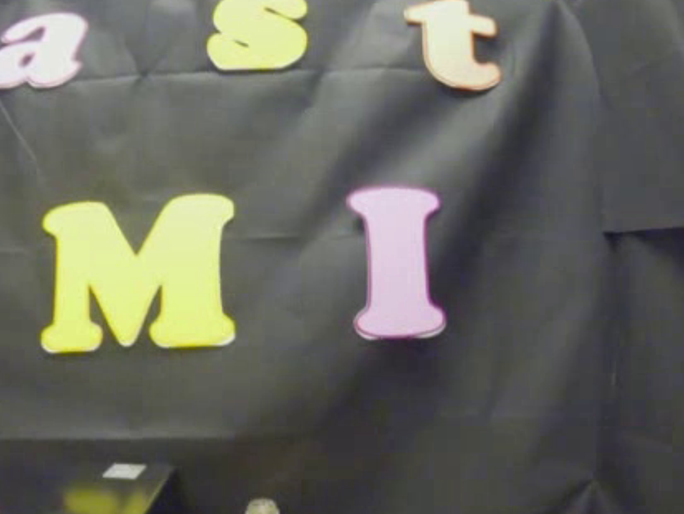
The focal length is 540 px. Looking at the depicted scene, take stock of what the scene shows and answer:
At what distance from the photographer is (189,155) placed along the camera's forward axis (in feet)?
3.135

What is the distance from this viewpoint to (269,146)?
971 mm

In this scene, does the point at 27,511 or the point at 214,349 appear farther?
the point at 214,349

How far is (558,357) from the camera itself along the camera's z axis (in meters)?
0.923

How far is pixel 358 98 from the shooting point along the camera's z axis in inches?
39.02

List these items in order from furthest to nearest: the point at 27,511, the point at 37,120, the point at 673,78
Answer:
the point at 37,120 → the point at 673,78 → the point at 27,511

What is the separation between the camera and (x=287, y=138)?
97.6 cm

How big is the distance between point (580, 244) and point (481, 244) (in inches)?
8.13

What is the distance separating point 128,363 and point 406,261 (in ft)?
1.754

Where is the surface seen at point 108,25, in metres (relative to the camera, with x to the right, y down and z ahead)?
(-0.481, -0.616, 0.980)

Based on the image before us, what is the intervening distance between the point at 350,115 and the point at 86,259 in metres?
0.566

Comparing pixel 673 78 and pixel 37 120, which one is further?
pixel 37 120

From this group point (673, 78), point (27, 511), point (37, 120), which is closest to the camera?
point (27, 511)

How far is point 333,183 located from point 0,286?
64.8cm

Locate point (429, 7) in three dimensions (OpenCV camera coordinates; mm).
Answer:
(188, -645, 1044)

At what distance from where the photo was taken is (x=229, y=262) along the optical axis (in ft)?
3.021

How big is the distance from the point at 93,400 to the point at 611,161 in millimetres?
1119

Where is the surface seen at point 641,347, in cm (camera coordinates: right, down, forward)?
(54.3, 14.9, 83.8)

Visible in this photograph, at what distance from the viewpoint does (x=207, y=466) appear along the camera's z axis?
851 millimetres

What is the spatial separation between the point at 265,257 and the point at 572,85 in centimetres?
77.5

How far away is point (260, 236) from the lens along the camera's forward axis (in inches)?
36.76

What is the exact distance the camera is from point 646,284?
0.849 m

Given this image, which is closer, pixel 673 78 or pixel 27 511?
pixel 27 511
